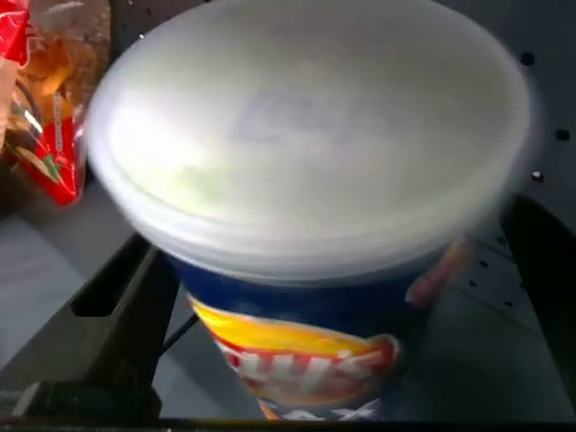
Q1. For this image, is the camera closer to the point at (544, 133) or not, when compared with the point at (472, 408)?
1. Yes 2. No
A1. 1

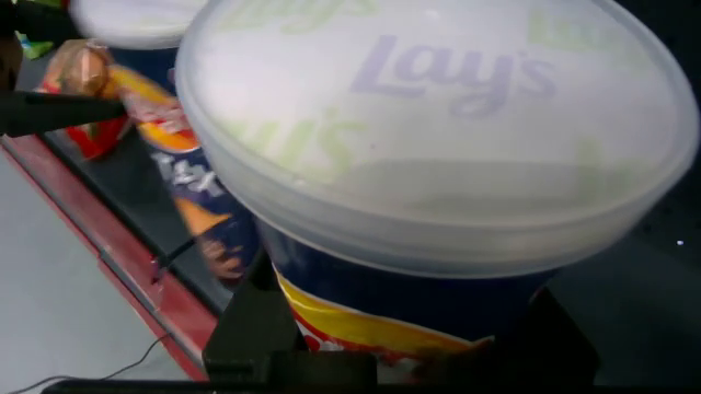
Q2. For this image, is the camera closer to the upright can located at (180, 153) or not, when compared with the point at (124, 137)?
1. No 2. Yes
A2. 2

